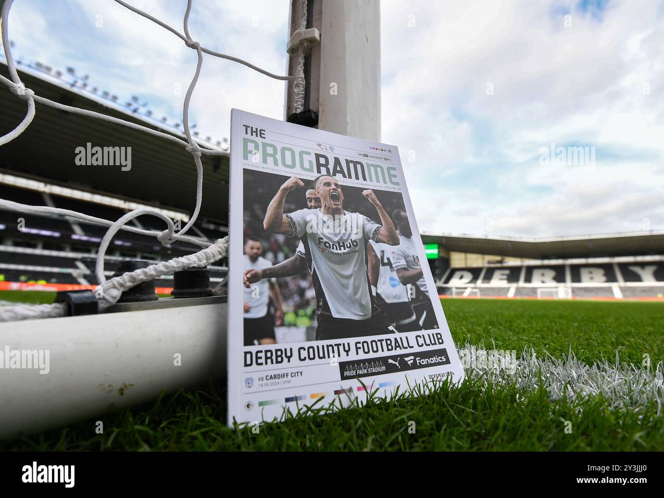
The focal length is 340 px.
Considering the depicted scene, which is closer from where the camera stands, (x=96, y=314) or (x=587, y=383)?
(x=96, y=314)

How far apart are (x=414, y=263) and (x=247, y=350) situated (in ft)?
1.78

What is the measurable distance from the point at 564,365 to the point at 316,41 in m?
1.38

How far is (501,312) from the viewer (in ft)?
14.4

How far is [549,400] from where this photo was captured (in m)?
0.77

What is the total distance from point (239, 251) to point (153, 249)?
18.0 meters

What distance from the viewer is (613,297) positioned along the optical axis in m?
17.9

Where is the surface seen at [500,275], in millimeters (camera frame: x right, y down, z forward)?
(11268, 1749, 22597)

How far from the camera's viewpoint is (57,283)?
13708mm

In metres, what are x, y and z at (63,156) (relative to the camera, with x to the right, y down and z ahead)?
(-9.63, -3.34, 12.23)

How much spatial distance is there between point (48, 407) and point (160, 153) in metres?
13.0

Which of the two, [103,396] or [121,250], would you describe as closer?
[103,396]

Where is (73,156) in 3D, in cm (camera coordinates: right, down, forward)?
(-929, -334, 1224)

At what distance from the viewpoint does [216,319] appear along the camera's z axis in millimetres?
762

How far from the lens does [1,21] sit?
85cm

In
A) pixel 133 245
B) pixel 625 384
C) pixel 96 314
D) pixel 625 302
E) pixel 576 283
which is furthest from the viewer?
pixel 576 283

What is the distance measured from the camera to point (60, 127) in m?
10.3

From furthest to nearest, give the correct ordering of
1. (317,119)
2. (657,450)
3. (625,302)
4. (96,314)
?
1. (625,302)
2. (317,119)
3. (96,314)
4. (657,450)

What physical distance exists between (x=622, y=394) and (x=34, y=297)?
8.97 metres

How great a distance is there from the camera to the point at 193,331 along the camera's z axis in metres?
0.72

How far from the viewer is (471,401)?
73 centimetres

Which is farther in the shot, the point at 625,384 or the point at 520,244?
the point at 520,244

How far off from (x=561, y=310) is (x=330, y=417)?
569cm
